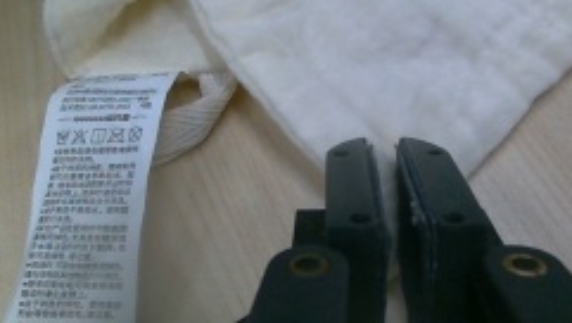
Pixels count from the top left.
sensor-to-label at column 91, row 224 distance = 4.5 inches
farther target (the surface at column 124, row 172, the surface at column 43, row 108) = the surface at column 43, row 108
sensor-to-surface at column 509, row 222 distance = 4.1 inches
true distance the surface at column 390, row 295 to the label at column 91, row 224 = 2.6 inches
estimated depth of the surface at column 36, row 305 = 4.5 inches
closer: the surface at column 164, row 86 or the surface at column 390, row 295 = the surface at column 390, row 295
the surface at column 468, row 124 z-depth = 4.0 inches
